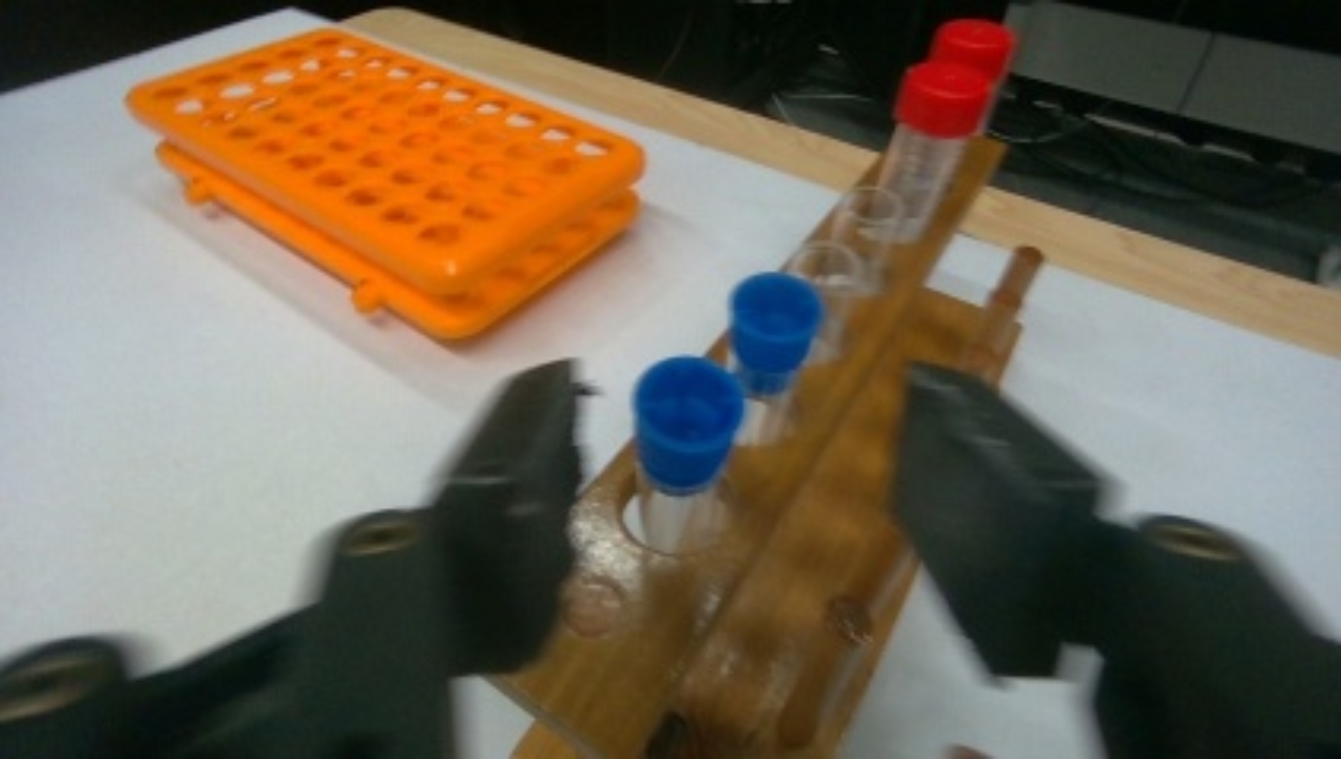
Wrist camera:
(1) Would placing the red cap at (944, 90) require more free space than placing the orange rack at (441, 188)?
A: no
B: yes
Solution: A
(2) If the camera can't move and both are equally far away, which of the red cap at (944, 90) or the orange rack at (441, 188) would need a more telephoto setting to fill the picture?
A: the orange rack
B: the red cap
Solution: B
